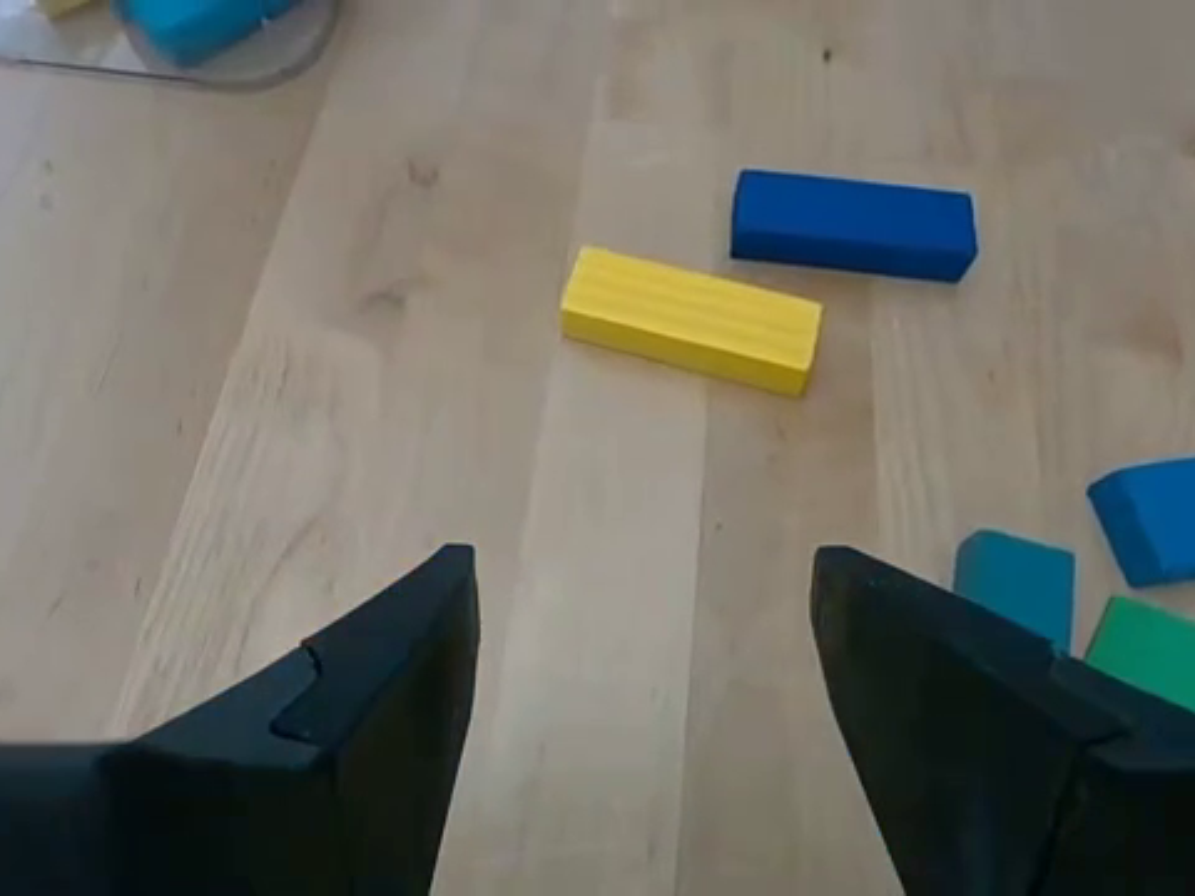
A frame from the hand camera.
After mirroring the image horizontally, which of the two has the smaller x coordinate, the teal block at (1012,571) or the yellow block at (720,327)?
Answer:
the teal block
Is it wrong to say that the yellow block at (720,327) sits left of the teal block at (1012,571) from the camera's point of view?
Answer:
no
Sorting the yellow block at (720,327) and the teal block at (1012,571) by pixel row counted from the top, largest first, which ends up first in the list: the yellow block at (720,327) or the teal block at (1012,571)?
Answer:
the teal block
